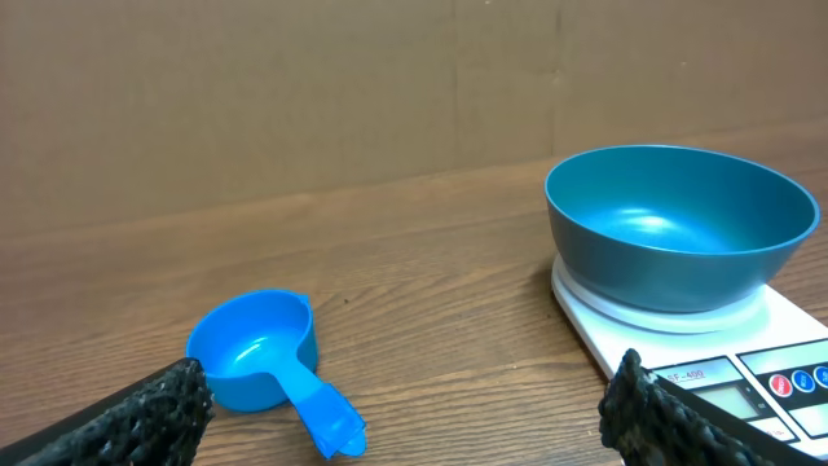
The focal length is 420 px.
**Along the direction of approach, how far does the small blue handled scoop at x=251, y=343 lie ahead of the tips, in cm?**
19.1cm

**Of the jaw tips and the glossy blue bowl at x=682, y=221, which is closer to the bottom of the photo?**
the jaw tips

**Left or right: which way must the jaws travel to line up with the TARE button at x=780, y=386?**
right

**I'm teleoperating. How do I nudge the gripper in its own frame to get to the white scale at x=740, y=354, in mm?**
right: 210mm, down: 115mm, forward: 136mm

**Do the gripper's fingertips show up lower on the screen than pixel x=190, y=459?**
no

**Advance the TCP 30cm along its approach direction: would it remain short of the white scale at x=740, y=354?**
no

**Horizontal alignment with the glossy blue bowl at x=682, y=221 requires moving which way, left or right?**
right

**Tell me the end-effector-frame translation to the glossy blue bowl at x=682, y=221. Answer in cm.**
right: 22.7cm, down: 7.5cm, forward: 25.4cm

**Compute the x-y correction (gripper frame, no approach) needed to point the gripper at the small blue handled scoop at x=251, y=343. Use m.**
left: 0.131m, down: 0.154m

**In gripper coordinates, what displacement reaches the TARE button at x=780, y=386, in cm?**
right: 21.9cm, down: 11.9cm, forward: 11.3cm

